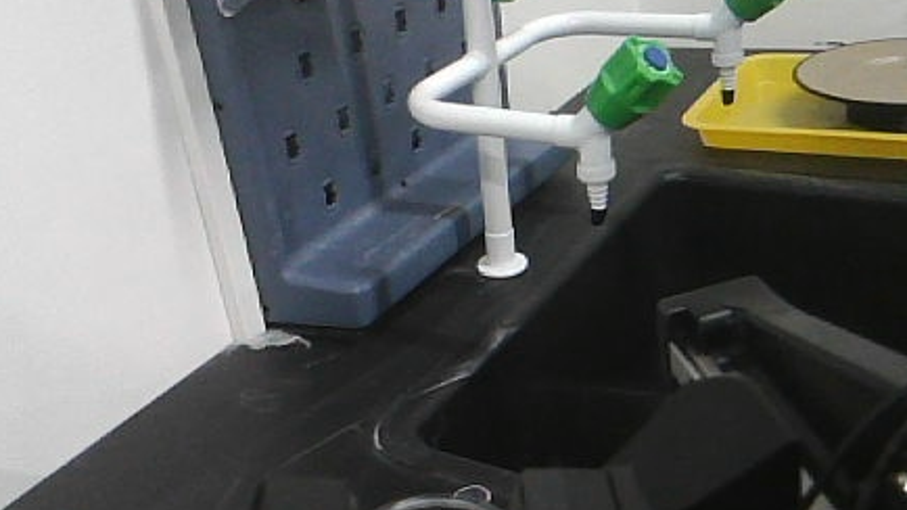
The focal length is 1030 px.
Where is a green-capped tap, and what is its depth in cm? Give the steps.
Pixel: (640, 74)
Endpoints: (596, 118), (666, 48)
Apparent span = √((666 - 596)² + (118 - 48)²) = 99 px
True span ≈ 5.9 cm
Depth = focal length · true span / apparent span = 1030 · 5.9 / 99 = 61.4 cm
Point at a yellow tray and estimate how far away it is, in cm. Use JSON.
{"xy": [776, 116], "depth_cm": 112.0}
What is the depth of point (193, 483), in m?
0.691
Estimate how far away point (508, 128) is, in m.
0.694
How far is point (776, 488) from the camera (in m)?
0.199
